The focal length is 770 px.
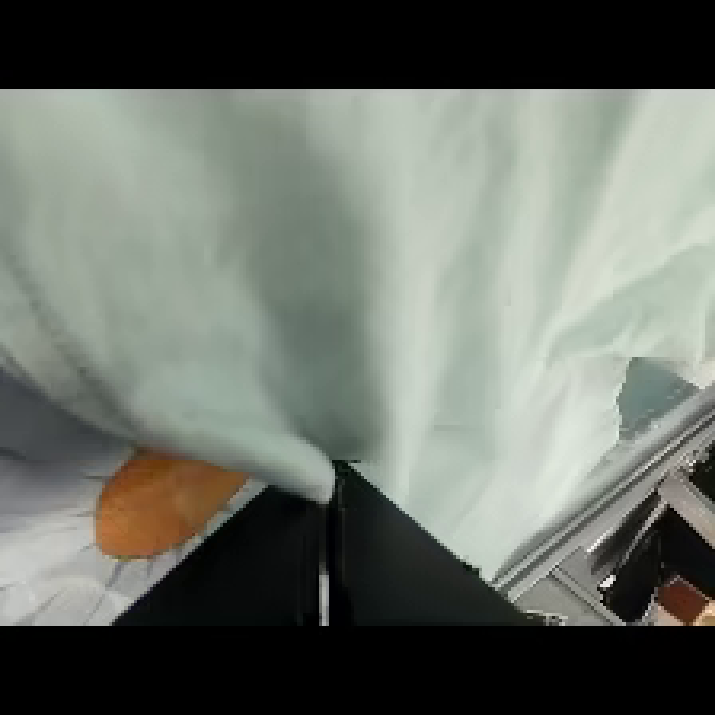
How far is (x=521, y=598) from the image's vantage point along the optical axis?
42.5 centimetres

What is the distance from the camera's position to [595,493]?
18.55 inches

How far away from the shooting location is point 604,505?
19.16 inches

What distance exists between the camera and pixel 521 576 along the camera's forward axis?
0.42m

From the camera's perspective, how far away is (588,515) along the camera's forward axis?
47.6cm

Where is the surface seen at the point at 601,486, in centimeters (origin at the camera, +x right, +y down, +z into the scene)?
(16.7, 7.3, 47.6)

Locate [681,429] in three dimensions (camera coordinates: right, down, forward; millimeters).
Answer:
(247, 42, 542)

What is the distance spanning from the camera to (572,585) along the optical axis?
1.393ft

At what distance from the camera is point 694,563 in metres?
0.60

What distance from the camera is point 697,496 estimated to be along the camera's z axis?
523 millimetres

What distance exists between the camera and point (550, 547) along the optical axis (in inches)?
17.51

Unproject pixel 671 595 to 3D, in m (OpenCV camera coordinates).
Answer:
(0.270, 0.180, 0.612)
